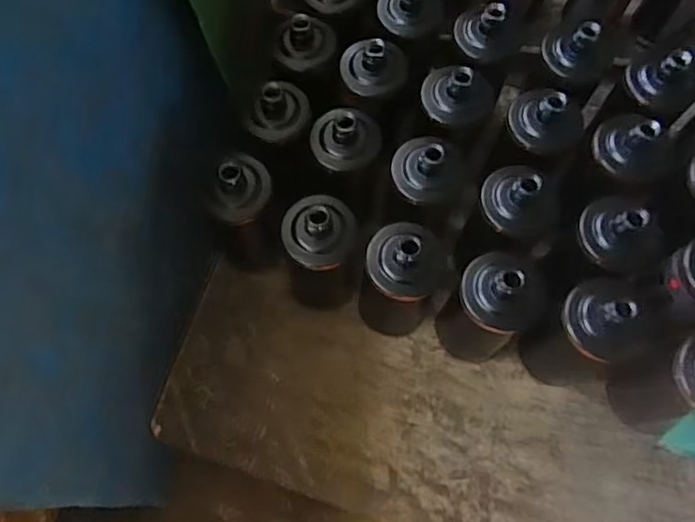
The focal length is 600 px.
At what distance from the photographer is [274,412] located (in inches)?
28.21

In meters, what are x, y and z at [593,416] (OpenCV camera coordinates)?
(0.294, 0.187, 0.737)

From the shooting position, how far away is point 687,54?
0.648 meters

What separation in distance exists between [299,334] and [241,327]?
7.5 centimetres

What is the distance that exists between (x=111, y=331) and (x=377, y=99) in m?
0.388

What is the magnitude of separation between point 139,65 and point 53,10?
0.407 ft

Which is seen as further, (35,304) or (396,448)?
(396,448)

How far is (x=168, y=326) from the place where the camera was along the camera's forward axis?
2.360 feet

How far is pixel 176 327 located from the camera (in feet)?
2.423

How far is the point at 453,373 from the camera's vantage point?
0.753 metres

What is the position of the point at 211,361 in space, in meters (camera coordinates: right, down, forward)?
(-0.168, 0.124, 0.735)

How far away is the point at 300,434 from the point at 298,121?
0.364 meters

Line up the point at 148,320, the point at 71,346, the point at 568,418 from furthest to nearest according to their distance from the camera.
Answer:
the point at 568,418 → the point at 148,320 → the point at 71,346

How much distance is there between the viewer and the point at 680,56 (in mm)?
655

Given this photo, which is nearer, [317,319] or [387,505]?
[387,505]

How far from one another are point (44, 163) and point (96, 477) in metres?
0.331

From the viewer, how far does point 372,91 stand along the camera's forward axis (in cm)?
68.7

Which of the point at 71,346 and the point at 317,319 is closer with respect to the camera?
the point at 71,346

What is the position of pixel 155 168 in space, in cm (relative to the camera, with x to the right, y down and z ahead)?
(-20.8, -10.0, 63.8)

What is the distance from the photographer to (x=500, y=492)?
0.707m

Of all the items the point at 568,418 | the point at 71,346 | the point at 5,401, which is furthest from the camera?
the point at 568,418

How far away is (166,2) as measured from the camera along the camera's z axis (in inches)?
22.88

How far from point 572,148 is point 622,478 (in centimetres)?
39.2
